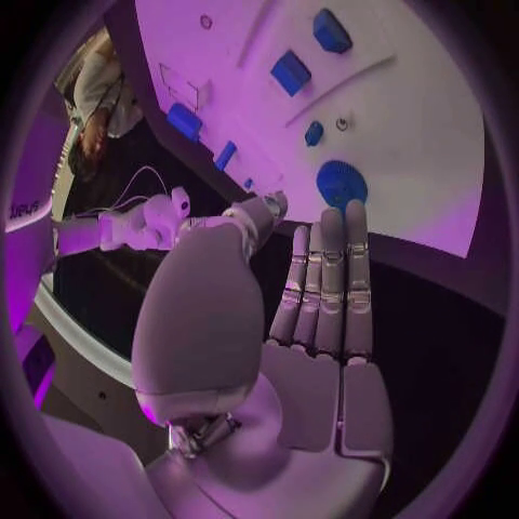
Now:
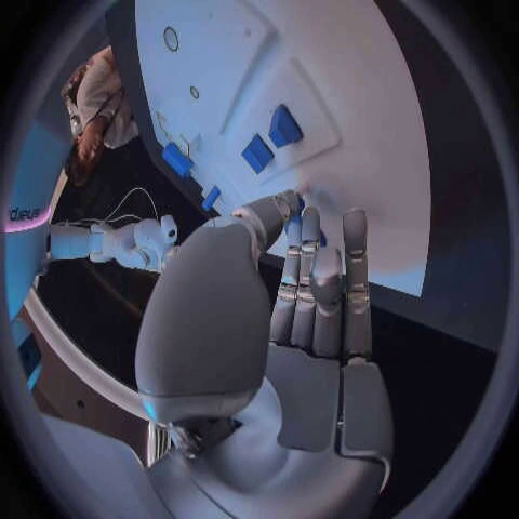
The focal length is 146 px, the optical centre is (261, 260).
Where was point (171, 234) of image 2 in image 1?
[183, 206]
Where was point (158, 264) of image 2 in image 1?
[171, 240]
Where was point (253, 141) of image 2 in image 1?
[284, 58]
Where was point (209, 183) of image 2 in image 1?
[221, 141]
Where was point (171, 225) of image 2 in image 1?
[182, 197]
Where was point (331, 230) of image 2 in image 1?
[375, 176]
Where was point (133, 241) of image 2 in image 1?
[143, 221]
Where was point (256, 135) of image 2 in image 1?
[289, 52]
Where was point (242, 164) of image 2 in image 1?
[265, 101]
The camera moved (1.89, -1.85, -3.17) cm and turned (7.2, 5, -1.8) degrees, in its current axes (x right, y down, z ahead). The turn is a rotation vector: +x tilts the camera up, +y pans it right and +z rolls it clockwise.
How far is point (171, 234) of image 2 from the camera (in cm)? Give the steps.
Match in image 1: (183, 206)
Lens distortion: too large to triangulate
Estimated depth ≈ 33.0 cm
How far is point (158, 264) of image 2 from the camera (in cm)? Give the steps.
Match in image 1: (171, 240)
Lens distortion: too large to triangulate
Estimated depth ≈ 33.3 cm
